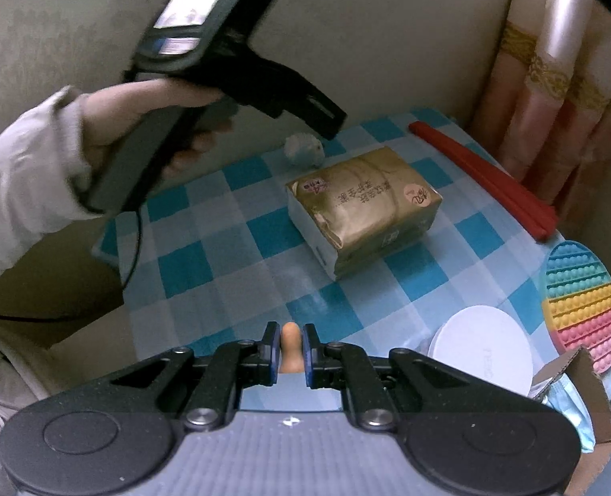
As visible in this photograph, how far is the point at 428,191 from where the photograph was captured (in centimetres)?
27.8

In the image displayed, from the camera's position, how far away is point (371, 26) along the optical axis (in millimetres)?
301

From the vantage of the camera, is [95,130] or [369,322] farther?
[369,322]

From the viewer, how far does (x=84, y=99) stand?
127 millimetres

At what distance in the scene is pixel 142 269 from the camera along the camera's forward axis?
30.0 cm

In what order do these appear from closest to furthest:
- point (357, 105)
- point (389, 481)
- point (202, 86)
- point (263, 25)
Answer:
point (389, 481), point (202, 86), point (263, 25), point (357, 105)

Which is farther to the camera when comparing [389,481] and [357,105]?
[357,105]

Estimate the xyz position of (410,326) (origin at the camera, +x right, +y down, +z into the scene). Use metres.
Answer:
(0.101, 0.074, 0.266)

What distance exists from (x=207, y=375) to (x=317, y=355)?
0.145 feet

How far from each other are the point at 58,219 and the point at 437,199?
32.5cm

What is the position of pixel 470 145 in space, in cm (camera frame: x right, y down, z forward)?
(27.2, -17.1, 41.6)

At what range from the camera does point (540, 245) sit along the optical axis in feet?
1.036

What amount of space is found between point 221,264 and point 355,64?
1.022 feet

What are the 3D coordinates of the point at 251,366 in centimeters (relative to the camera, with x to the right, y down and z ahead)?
(-1.8, 4.0, 9.5)

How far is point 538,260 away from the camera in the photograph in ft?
0.996

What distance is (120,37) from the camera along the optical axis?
19.2 cm

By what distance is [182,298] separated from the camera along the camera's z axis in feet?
0.925

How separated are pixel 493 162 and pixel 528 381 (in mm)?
355

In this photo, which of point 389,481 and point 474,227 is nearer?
point 389,481

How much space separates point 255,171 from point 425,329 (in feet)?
0.916

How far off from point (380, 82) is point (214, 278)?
0.359m

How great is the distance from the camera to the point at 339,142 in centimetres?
41.3

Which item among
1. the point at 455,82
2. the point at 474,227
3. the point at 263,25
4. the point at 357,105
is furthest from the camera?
the point at 455,82
